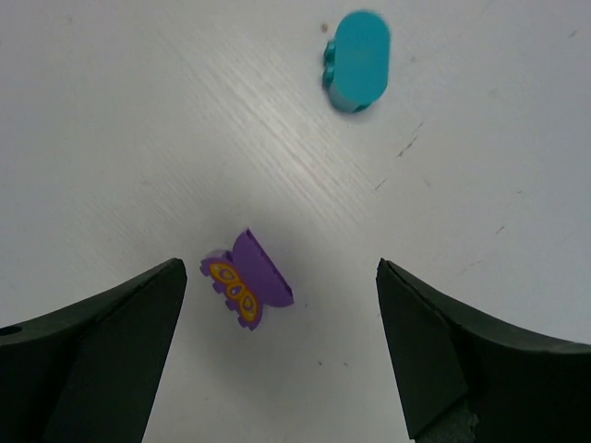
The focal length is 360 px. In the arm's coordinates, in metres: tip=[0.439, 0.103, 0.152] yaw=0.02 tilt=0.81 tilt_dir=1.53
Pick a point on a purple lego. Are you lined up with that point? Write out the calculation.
Purple lego: pixel (245, 274)
Going straight down, the gripper lands at: (275, 232)
Offset right in the image ≈ -0.023 m
Offset up in the image ≈ -0.028 m
Image right, in the arm's axes = (cos(yaw), sin(yaw)) = (cos(0.02), sin(0.02)) = (1.000, 0.020)
Image up, in the arm's axes = (-sin(yaw), cos(yaw)) = (-0.020, 1.000)
Move = offset right * image right + offset up * image up = -0.023 * (1.000, 0.020) + (-0.028) * (-0.020, 1.000) = (-0.022, -0.028) m
New position = tip + move = (0.439, 0.103) + (-0.022, -0.028) = (0.417, 0.075) m
Length of the move = sqrt((-0.022)^2 + (-0.028)^2) = 0.036 m
Lined up (within 0.02 m)? 0.036 >= 0.02, so no
